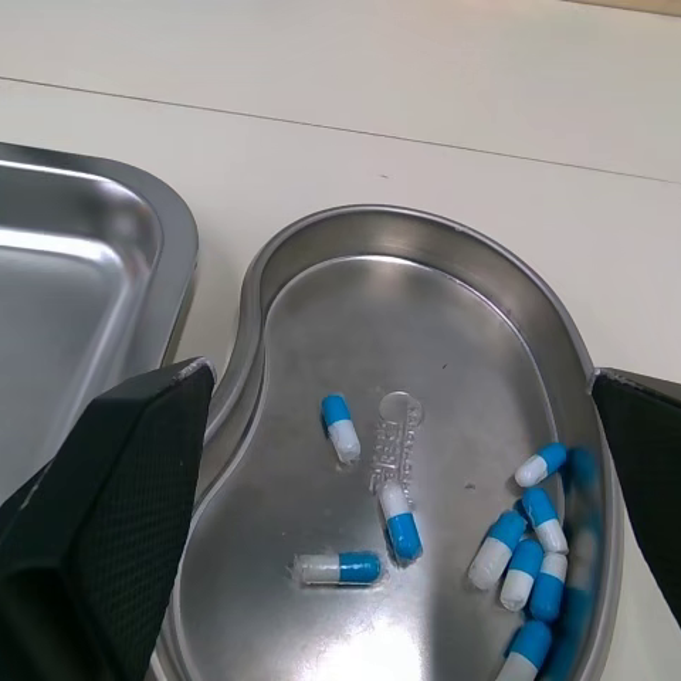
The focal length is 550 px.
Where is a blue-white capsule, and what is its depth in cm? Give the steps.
Location: (341, 432)
Opposite edges: (329, 395), (352, 462)
Size in pixels = sqrt((352 - 329)^2 + (462 - 395)^2) = 71 px
True size: about 2.3 cm
Depth = focal length * true size / size in pixels = 550 * 2.3 / 71 = 17.8 cm
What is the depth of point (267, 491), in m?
0.159
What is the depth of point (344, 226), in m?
0.211
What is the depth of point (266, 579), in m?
0.143
